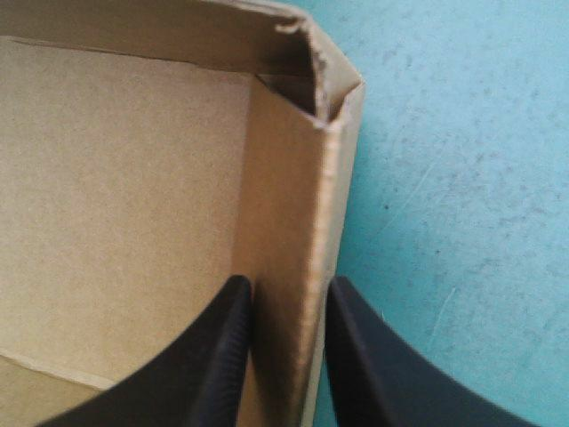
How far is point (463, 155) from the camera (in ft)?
0.68

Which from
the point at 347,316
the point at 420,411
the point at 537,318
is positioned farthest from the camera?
the point at 537,318

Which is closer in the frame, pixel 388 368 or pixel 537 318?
pixel 388 368

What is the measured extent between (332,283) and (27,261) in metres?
0.19

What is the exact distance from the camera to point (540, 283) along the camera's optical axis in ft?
0.66

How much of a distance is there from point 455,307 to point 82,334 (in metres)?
0.19

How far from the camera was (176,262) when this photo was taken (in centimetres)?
21.7

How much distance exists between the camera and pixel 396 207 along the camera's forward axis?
8.45 inches

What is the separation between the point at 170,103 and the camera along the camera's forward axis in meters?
0.21

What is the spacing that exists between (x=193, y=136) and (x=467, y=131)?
5.08 inches

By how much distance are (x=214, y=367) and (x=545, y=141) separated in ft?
0.62

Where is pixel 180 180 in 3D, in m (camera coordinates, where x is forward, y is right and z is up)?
(0.212, -0.050, 0.006)

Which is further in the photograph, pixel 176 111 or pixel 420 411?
pixel 176 111

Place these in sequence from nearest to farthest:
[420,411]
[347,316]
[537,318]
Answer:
[420,411] < [347,316] < [537,318]

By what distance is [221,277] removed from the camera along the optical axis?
0.21 metres

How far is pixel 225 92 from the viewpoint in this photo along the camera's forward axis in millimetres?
201

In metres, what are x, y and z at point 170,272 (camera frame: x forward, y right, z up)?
(0.218, -0.056, -0.040)

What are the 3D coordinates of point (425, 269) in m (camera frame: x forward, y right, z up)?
(0.211, 0.068, -0.037)

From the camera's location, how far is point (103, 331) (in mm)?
228

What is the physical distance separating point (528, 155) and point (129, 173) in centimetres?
18.9

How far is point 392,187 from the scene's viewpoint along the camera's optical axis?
0.21m

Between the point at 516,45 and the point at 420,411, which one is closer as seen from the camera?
the point at 420,411

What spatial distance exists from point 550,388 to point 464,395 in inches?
6.71
